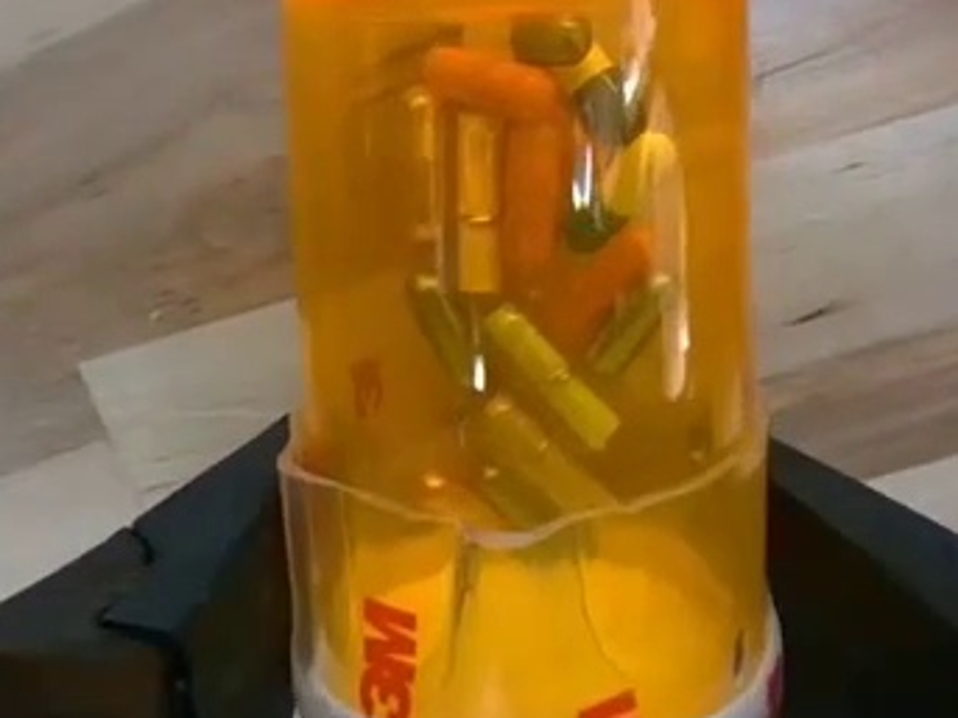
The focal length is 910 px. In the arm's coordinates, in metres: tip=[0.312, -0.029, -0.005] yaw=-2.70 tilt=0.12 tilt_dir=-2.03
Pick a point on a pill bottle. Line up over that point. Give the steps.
Pill bottle: pixel (529, 473)
Spot straight below the gripper: (527, 467)
Error right in the picture ≈ -0.006 m
Error up in the picture ≈ 0.016 m
Picture right, in the arm's axes = (cos(yaw), sin(yaw)) = (cos(-2.70), sin(-2.70)) = (-0.904, -0.427)
Picture up, in the arm's axes = (-sin(yaw), cos(yaw)) = (0.427, -0.904)
Move = error right × picture right + error up × picture up = -0.006 × (-0.904, -0.427) + 0.016 × (0.427, -0.904) = (0.012, -0.012) m
New position = tip + move = (0.312, -0.029) + (0.012, -0.012) = (0.324, -0.041) m
Distance to move = √(0.012² + (-0.012)²) = 0.017 m
Lined up to begin with (within 0.02 m)? 0.017 < 0.02, so yes
